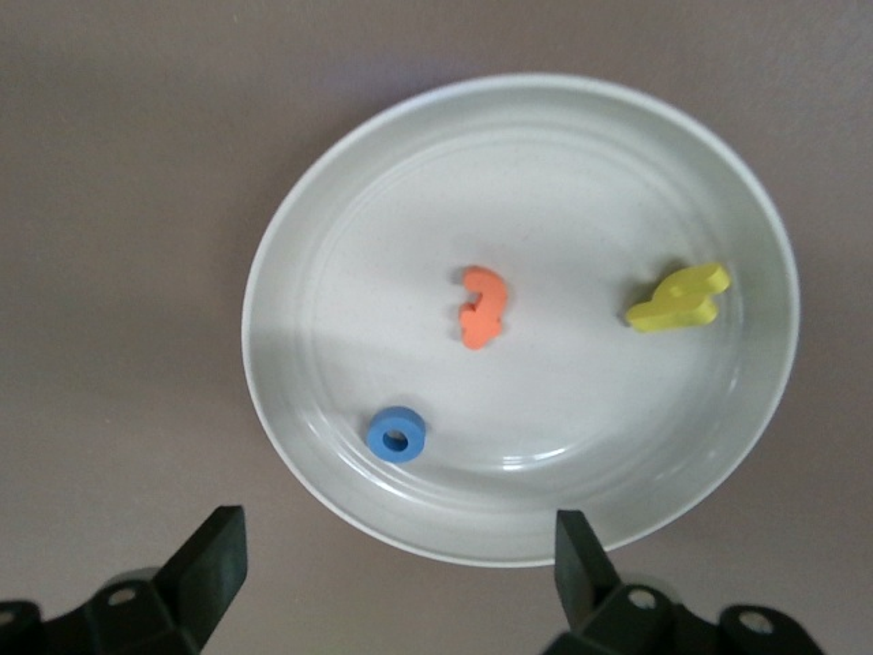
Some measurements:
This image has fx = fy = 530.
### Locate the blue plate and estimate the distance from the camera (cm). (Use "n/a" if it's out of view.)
n/a

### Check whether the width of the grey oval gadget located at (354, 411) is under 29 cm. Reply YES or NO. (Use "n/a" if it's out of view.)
n/a

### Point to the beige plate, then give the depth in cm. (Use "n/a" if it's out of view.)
(588, 205), 18.5 cm

